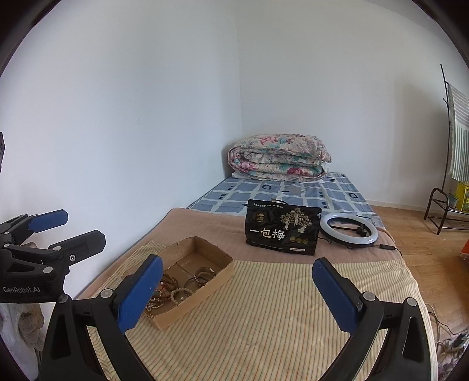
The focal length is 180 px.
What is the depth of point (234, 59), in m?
1.264
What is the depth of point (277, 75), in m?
1.349
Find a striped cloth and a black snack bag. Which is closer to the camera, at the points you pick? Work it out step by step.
Striped cloth: pixel (267, 326), depth ≈ 31.5 cm
Black snack bag: pixel (275, 225), depth ≈ 55.2 cm
Comparison: 31.5 < 55.2
Closer to the camera: striped cloth
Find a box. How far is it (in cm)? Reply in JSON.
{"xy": [193, 253], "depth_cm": 54.0}
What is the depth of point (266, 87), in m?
1.431
